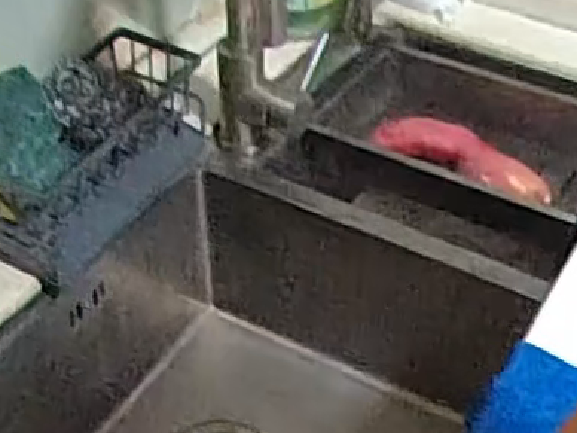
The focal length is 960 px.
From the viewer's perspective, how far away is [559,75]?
1.060 meters

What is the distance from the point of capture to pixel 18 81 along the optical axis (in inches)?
31.64

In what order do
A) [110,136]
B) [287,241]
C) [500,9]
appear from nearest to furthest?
[110,136] < [287,241] < [500,9]

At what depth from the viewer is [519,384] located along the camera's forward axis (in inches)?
28.54

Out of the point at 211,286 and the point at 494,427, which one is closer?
the point at 494,427

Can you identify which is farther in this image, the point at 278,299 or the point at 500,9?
the point at 500,9

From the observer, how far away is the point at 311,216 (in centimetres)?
92.0

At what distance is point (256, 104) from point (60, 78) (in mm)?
190

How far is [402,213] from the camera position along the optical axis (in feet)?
3.170

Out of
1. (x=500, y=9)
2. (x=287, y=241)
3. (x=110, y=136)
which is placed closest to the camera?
(x=110, y=136)

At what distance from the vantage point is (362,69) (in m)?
1.070

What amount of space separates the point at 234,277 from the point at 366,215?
0.670ft

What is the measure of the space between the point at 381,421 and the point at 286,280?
0.558ft

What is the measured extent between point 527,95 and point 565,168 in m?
0.105

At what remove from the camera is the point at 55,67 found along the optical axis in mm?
829

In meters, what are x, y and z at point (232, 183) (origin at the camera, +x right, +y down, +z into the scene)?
(-0.054, -0.032, 0.946)

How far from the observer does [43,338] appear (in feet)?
2.952

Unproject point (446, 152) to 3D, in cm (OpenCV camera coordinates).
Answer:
(16.9, -6.8, 101.9)

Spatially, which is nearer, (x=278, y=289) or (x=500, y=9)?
(x=278, y=289)

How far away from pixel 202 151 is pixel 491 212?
291 mm

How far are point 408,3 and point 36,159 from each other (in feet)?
1.769

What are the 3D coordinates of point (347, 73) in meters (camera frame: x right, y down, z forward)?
(0.065, -0.158, 1.067)

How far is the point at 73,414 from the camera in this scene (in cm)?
92.3
